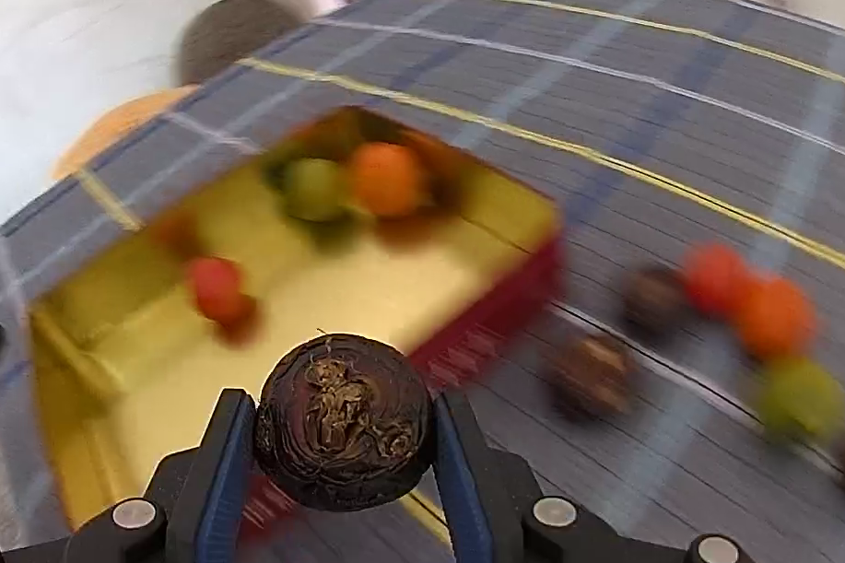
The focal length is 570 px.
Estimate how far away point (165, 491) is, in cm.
8.3
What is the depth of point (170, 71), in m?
1.667
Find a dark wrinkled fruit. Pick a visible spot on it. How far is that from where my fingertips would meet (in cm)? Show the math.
Where the fingertips would meet: pixel (346, 419), depth ≈ 12.9 cm
Dark wrinkled fruit: pixel (343, 433), depth ≈ 10.2 cm
Ahead = object depth - fingertip depth = 10.2 - 12.9 = -2.7 cm
Right of the fingertips ≈ -0.1 cm
Down from the fingertips ≈ -0.5 cm
Distance = √(ahead² + right² + down²) = √((-2.7)² + (-0.1)² + (-0.5)²) = 2.7 cm
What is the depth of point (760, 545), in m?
0.140
